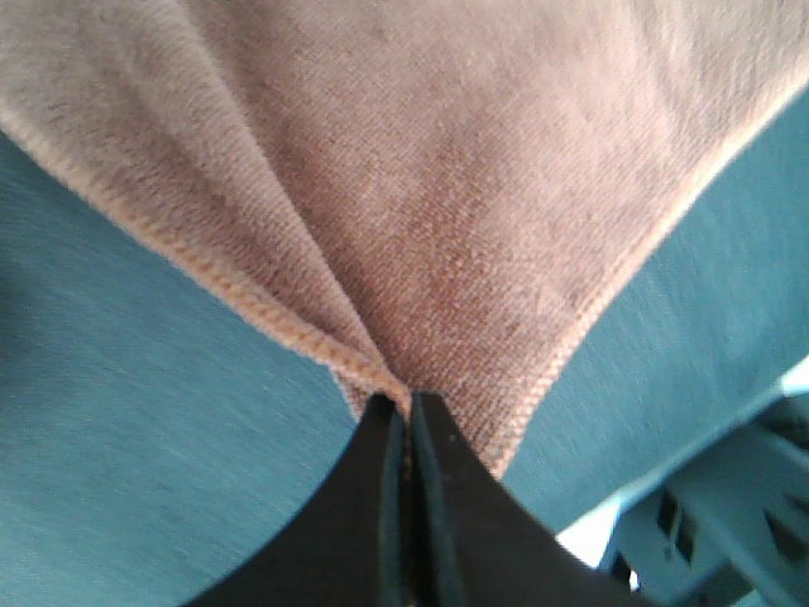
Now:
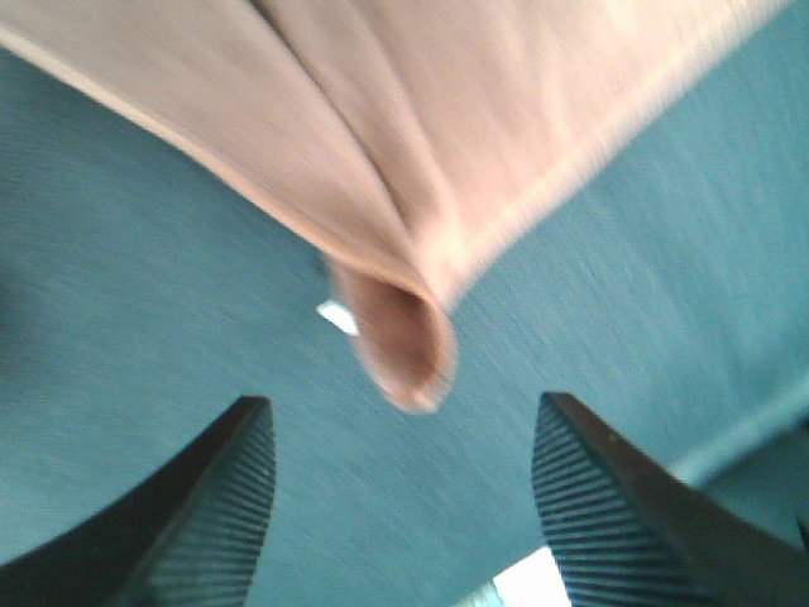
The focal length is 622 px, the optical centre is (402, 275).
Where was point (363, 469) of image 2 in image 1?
hidden
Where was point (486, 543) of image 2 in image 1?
hidden
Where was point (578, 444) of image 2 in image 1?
on the gripper
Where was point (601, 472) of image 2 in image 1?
on the gripper
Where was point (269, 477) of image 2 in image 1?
on the gripper
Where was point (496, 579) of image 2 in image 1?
hidden
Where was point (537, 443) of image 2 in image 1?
on the gripper
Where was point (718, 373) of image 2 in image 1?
[706, 371]
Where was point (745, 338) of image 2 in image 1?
[731, 337]
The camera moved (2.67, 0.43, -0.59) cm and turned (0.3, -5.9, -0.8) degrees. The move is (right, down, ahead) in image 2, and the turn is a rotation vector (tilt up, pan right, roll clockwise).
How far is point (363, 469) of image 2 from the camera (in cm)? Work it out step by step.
Same point in image 1: hidden, so can't triangulate
Estimated depth ≈ 26.6 cm
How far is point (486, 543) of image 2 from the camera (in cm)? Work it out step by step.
Same point in image 1: hidden, so can't triangulate
Estimated depth ≈ 29.0 cm
